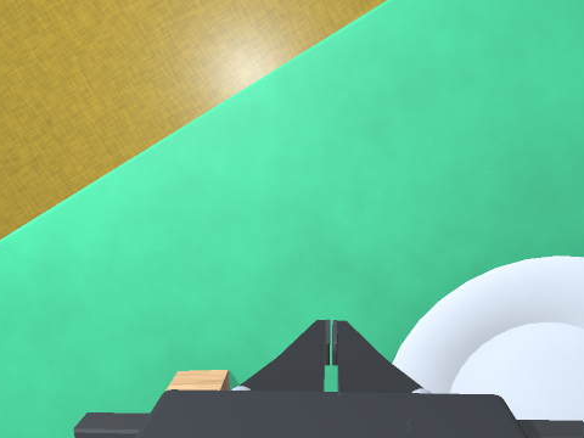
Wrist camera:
The Euclidean distance from the plate at (568, 348) to the point at (215, 1) measures 1098 millimetres.
The camera sees the point at (27, 268) at a depth of 292 millimetres.
The camera is separated from the plate at (568, 348) by 273 millimetres.
Of the point at (215, 1) and the point at (546, 370), the shallower in depth is the point at (546, 370).
Comparing how far the point at (0, 325) and the point at (282, 38) are from the camera, the nearer is the point at (0, 325).
